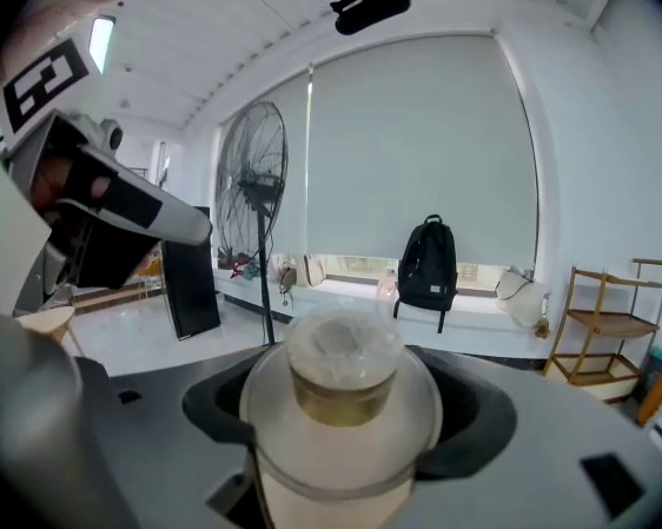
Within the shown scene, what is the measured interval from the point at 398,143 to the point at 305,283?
113.6 cm

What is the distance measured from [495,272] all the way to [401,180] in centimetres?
89.2

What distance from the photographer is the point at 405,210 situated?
1004 mm

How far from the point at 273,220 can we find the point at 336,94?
1319 mm

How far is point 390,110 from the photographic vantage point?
36.35 inches

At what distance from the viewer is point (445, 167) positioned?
842mm

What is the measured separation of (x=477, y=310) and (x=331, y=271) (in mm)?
1113

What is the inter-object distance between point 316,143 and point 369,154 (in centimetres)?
46.8

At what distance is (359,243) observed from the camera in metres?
1.186

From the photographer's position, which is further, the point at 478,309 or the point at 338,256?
the point at 338,256

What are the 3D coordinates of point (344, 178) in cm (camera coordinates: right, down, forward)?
(8.8, -60.3, 116.6)

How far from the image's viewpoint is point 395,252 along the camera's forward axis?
1.080 m

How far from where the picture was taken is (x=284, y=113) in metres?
1.340

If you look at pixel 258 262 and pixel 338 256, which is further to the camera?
pixel 258 262

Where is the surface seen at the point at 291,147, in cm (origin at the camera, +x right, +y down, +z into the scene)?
(-35.3, -99.2, 134.9)

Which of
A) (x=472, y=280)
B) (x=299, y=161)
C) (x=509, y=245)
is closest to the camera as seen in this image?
(x=509, y=245)

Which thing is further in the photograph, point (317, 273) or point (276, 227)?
point (276, 227)

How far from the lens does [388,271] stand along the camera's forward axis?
1.069 m

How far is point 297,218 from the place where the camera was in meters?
1.397

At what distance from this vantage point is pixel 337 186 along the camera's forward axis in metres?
1.203

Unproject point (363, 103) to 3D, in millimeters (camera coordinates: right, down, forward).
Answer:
(210, -1168, 999)

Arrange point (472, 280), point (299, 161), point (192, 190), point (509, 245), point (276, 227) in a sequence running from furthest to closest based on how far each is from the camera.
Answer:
point (192, 190) → point (276, 227) → point (299, 161) → point (472, 280) → point (509, 245)

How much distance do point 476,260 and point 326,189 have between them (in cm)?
110.5
